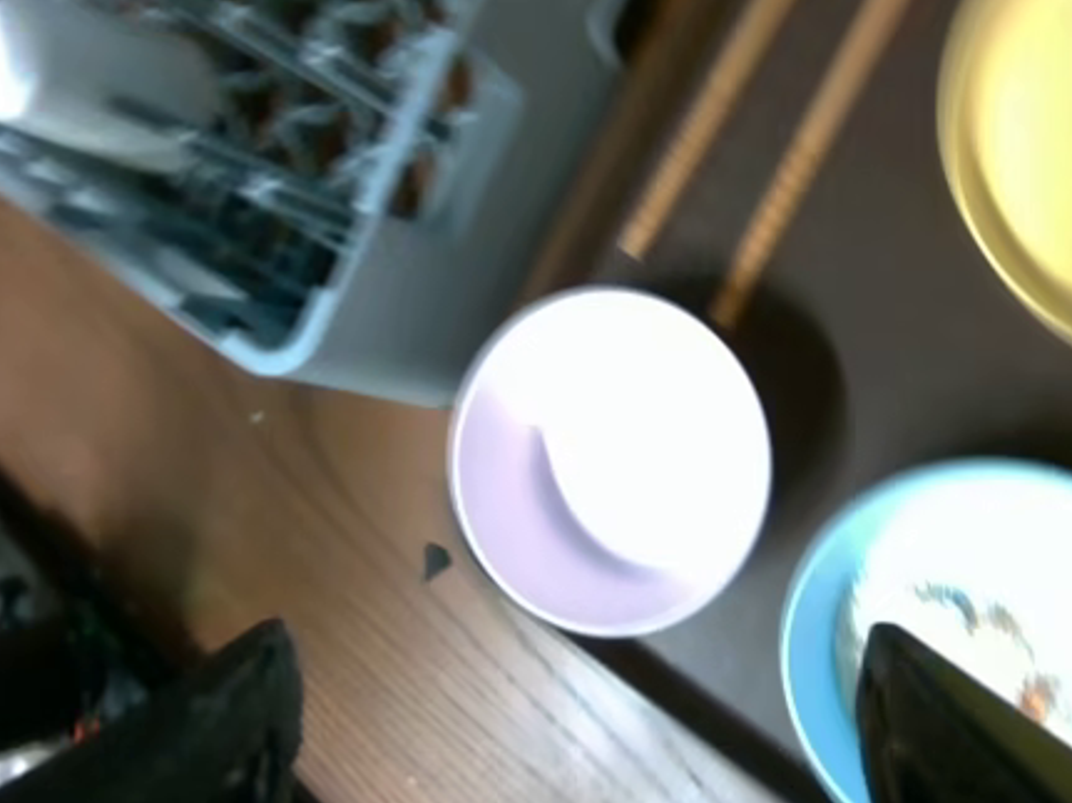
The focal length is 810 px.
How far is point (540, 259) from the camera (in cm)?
34.6
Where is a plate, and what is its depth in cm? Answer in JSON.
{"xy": [1001, 528], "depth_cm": 25.2}
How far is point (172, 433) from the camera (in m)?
0.44
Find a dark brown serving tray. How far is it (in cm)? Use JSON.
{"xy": [911, 374], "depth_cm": 28.7}
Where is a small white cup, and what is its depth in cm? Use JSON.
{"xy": [55, 55], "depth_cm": 35.5}
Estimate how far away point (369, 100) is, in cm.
37.6
